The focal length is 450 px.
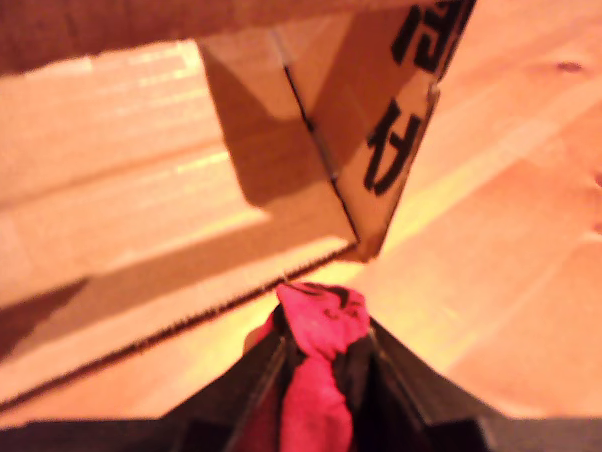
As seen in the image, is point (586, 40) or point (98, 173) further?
point (586, 40)

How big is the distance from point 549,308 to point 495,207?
0.168 ft

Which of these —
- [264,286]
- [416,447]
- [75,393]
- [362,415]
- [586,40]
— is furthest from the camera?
[586,40]

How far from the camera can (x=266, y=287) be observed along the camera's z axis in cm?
16.2

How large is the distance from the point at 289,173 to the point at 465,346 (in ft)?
0.290

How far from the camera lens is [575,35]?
317 millimetres

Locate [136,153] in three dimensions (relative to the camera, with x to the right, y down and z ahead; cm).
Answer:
(-5.3, -2.4, 14.8)

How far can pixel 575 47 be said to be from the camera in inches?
12.05

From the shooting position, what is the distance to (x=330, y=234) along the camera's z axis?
169 millimetres

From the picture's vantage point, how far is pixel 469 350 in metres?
0.158

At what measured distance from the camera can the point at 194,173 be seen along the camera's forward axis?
154 mm

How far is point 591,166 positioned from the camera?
227 millimetres

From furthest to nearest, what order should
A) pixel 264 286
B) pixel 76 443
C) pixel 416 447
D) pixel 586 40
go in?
pixel 586 40
pixel 264 286
pixel 416 447
pixel 76 443

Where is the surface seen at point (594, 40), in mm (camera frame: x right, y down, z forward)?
(206, -130, 315)

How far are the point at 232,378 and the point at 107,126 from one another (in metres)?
0.096

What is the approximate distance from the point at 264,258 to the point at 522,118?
176 mm

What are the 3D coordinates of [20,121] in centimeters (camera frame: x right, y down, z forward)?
(-8.3, -3.1, 13.7)

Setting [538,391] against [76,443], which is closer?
[76,443]

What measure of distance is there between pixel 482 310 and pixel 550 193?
0.081 m

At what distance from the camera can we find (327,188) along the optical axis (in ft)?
0.564

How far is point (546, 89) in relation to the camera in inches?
10.58

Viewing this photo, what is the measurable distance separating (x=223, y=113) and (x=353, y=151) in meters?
0.048

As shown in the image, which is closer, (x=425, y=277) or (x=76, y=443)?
(x=76, y=443)
